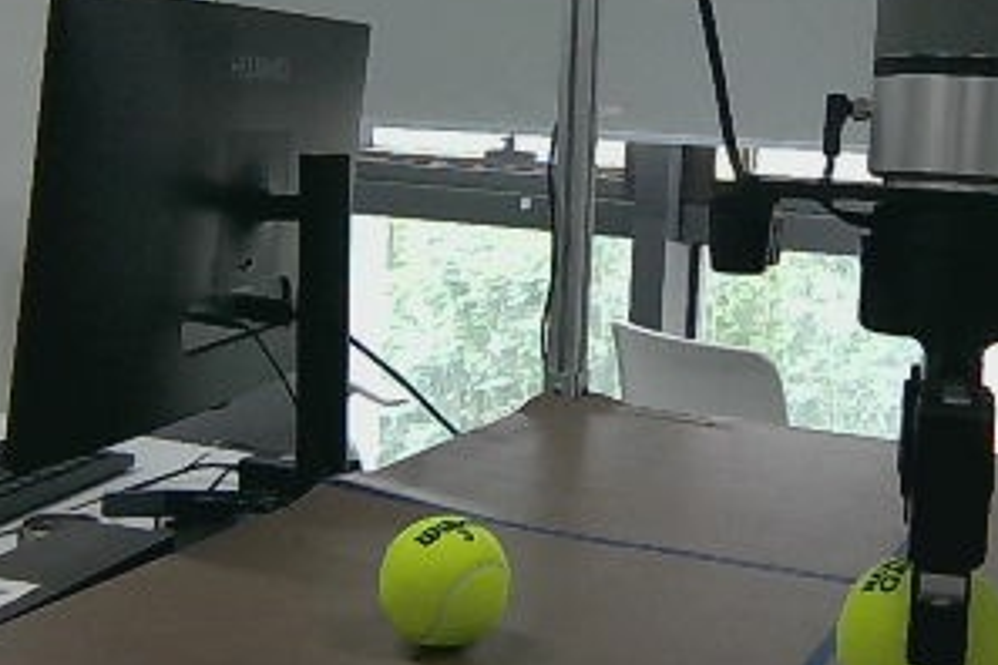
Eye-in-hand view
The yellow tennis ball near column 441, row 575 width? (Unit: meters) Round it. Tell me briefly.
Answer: Roughly 0.07 meters.
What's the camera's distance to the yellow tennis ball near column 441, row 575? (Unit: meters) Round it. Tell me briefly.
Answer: Close to 0.80 meters.
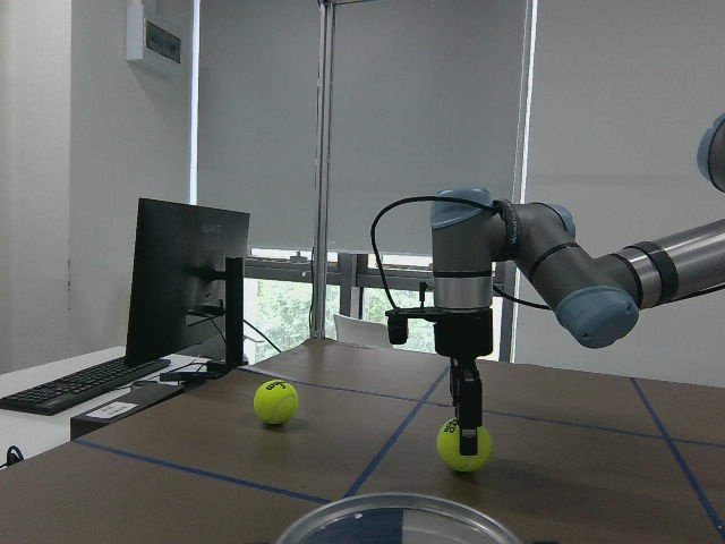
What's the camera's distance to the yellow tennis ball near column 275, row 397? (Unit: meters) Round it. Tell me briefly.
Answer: Close to 0.79 meters.
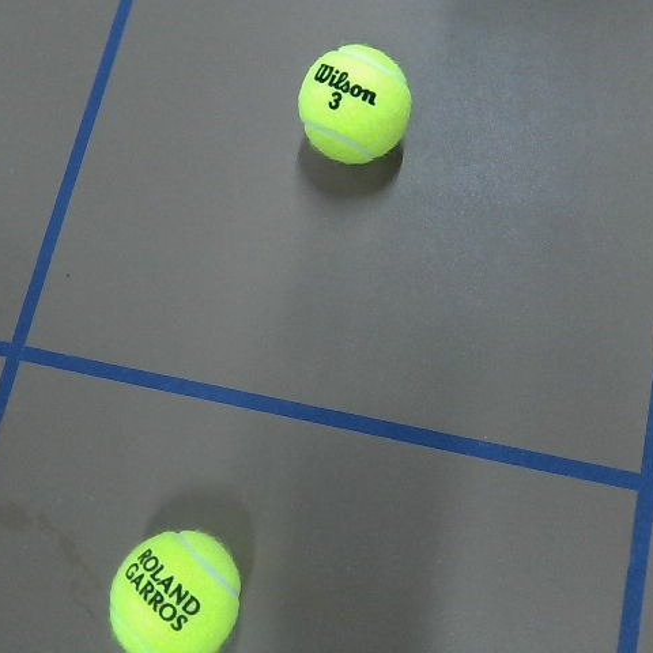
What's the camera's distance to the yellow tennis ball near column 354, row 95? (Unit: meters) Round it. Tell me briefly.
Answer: Close to 0.36 meters.
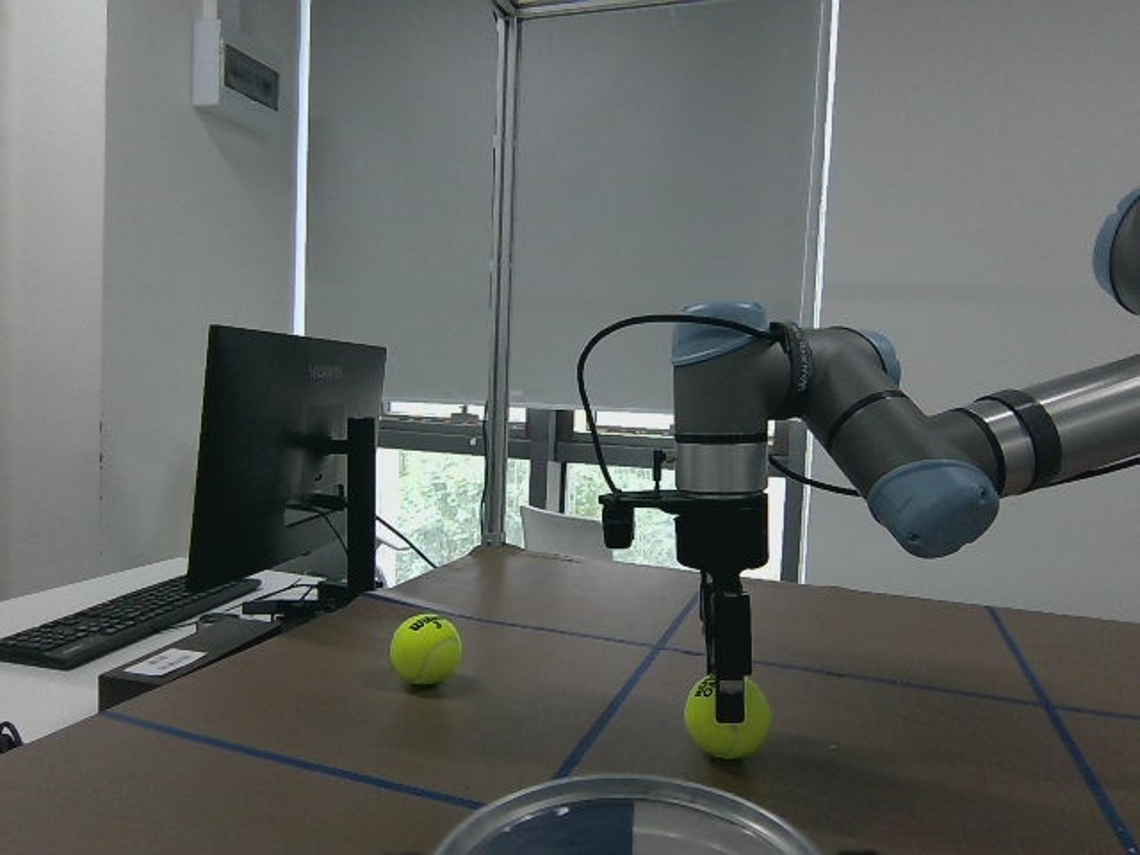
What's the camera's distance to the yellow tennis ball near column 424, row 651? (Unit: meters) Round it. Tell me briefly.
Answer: Close to 0.78 meters.
